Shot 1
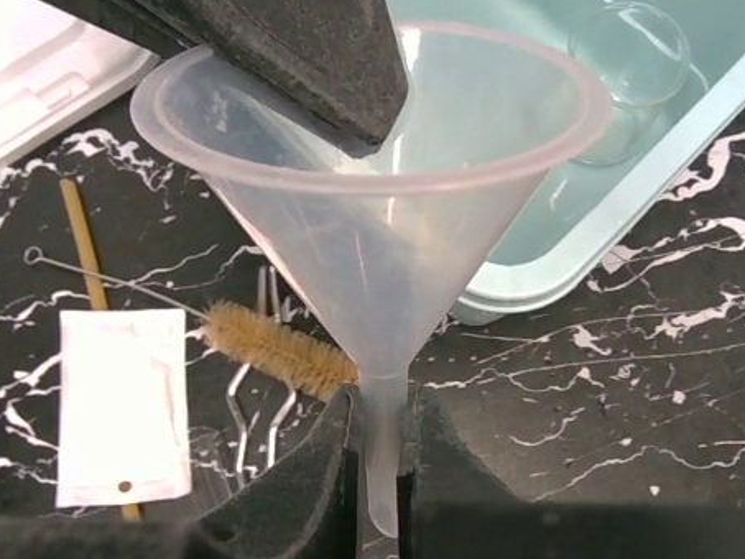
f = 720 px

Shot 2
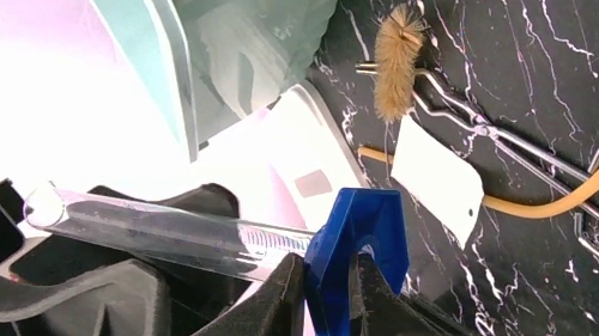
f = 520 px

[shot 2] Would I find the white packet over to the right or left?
right

